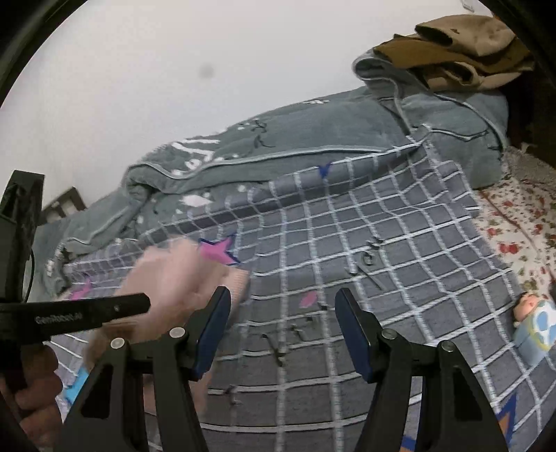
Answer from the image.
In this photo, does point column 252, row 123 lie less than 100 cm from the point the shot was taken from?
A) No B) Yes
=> B
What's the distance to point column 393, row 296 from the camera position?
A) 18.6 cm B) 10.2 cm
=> A
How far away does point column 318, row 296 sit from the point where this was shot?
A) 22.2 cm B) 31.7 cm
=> A
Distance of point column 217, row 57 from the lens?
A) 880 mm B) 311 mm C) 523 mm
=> C
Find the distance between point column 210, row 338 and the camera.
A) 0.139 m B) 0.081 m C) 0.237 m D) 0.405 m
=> B
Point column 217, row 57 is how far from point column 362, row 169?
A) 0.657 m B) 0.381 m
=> A
